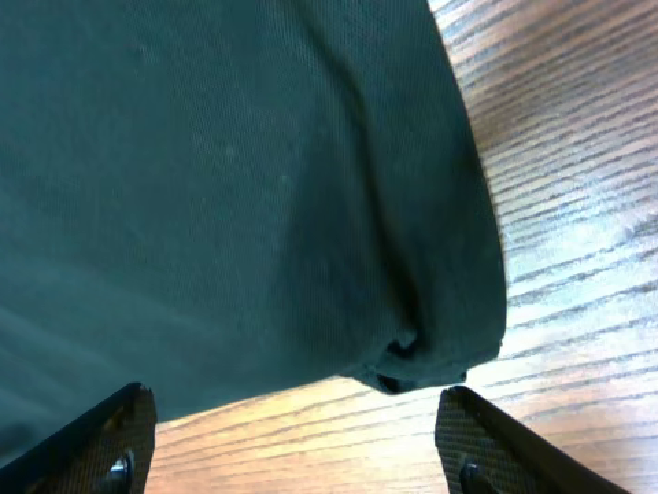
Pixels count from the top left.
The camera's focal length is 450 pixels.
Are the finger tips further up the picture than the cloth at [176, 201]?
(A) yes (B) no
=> (B) no
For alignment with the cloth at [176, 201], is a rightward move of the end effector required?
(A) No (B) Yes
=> (A) No
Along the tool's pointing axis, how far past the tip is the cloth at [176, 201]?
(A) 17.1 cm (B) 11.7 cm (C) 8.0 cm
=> (C) 8.0 cm
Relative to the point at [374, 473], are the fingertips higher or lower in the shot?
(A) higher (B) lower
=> (A) higher
